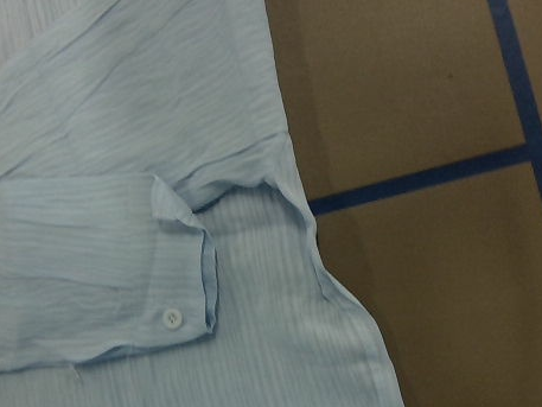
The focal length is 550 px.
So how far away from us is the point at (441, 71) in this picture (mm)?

Somewhere near 311 millimeters.

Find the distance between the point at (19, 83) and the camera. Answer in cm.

It's about 37 centimeters away.

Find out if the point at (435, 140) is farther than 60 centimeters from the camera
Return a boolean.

false

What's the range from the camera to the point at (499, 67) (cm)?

I'd estimate 30 centimeters.

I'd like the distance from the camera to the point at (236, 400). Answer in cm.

It's about 33 centimeters away.

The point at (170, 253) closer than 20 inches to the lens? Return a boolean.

true

